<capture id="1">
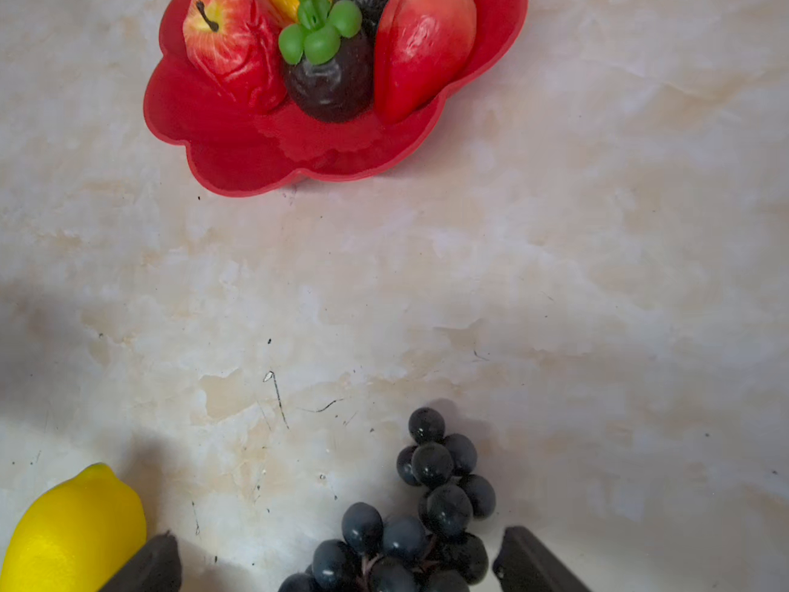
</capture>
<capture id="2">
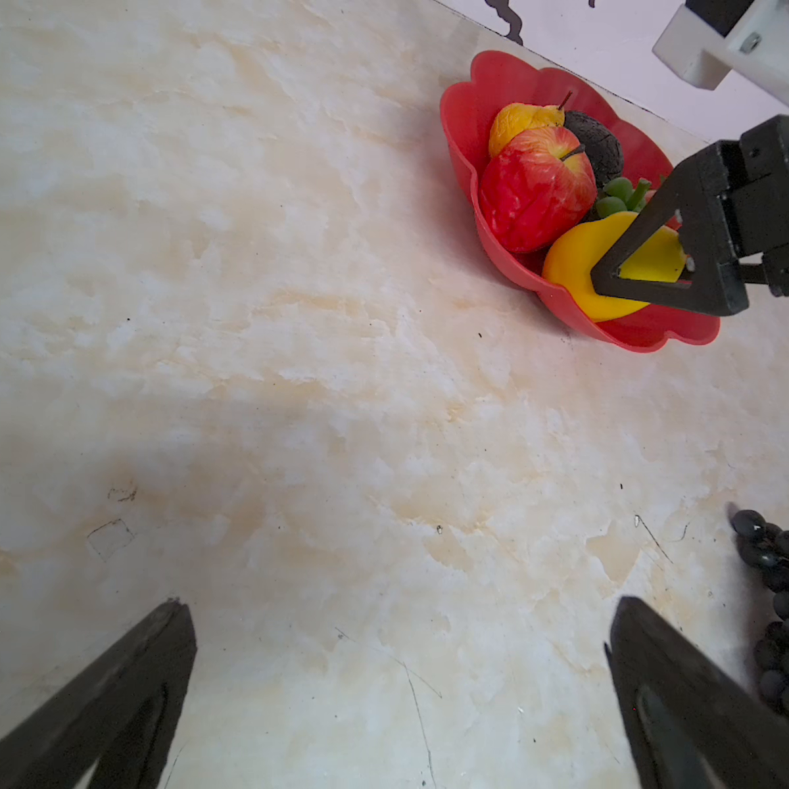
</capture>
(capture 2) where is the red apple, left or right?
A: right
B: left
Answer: A: right
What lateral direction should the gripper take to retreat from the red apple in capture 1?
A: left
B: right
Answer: B: right
